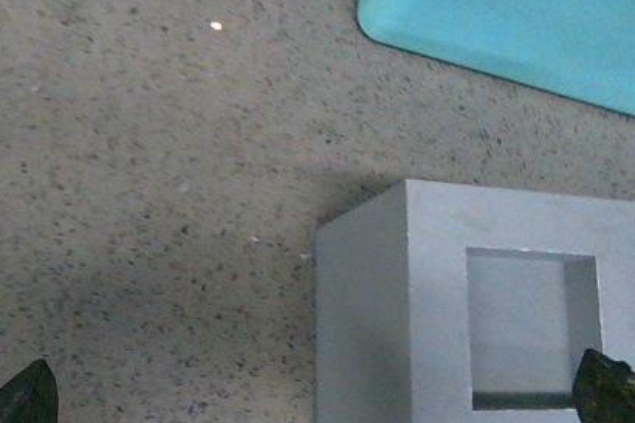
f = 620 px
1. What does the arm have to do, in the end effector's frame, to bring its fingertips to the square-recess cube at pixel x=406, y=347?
3.7 centimeters to the right, then 4.6 centimeters down, then 6.7 centimeters forward
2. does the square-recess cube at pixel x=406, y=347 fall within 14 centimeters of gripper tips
yes
